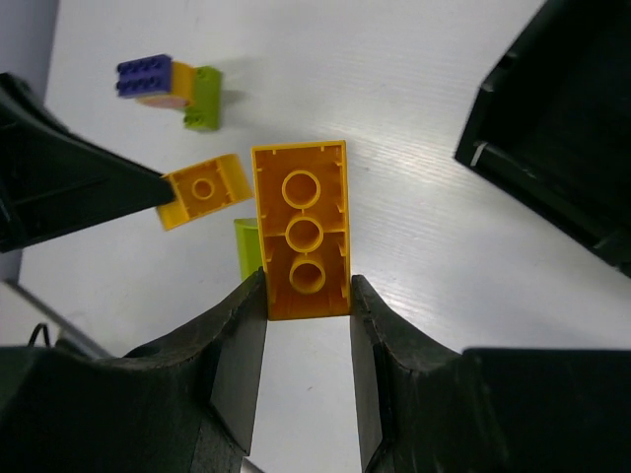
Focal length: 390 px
<question>Depth reading at the longer orange-yellow brick? Round it. (Use null if it's out of view.)</question>
<answer>Depth: 0.14 metres.</answer>
